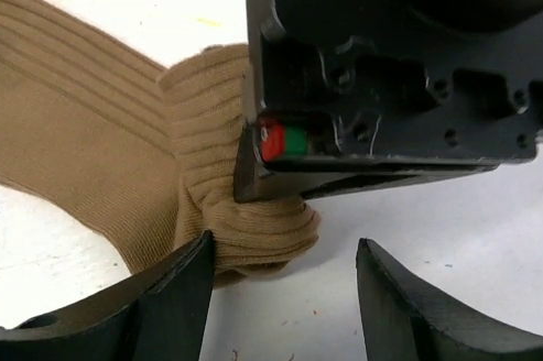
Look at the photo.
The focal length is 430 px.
[request] Is the ribbed tan sock at (63, 117) leftward or rightward of the gripper?
[reply] left
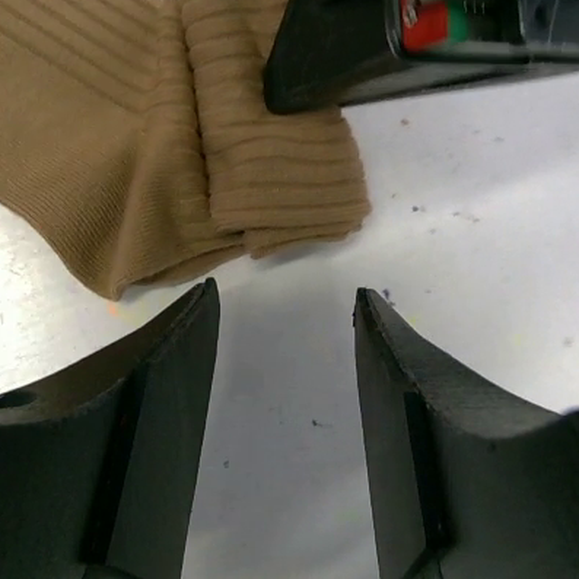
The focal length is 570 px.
[request] Is the tan sock at (0, 57) leftward or rightward of the gripper?
[reply] left
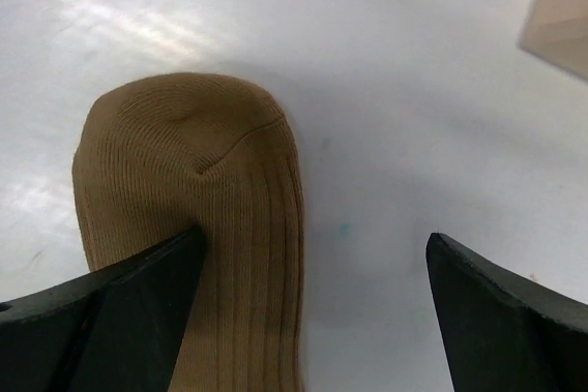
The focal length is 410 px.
[request] Is the tan sock leftward or rightward of the gripper?
[reply] left
